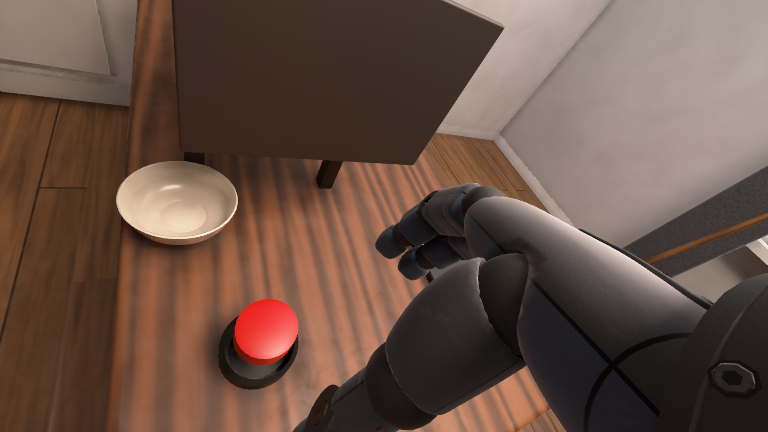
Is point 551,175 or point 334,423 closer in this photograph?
point 334,423

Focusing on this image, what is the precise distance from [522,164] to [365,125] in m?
2.81

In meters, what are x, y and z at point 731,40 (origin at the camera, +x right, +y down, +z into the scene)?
(1.979, -0.999, 1.764)

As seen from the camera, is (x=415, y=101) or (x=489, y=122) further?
(x=489, y=122)

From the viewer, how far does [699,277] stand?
1.92 meters

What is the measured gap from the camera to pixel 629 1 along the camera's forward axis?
7.059ft

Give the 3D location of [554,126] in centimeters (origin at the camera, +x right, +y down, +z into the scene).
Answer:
(144.1, -75.6, 261.8)

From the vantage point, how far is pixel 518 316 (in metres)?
0.06

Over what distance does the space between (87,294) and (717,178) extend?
10.109 feet

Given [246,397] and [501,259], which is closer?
[501,259]

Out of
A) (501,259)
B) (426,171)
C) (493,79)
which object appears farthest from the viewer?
(493,79)

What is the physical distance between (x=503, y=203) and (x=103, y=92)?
193.5 cm

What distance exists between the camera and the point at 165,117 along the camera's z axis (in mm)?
609

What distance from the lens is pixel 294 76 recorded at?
321mm

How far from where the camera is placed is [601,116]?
2324mm

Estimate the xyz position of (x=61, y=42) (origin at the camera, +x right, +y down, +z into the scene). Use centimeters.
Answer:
(-125.3, -67.4, 120.4)

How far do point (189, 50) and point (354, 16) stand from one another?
0.492 feet

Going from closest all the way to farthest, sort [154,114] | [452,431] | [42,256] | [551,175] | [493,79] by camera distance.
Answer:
[452,431] < [154,114] < [42,256] < [493,79] < [551,175]

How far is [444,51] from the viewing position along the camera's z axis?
1.187ft

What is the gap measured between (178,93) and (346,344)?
394mm

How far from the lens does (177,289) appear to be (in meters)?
0.43

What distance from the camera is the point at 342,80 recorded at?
344 millimetres

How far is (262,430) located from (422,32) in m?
0.50
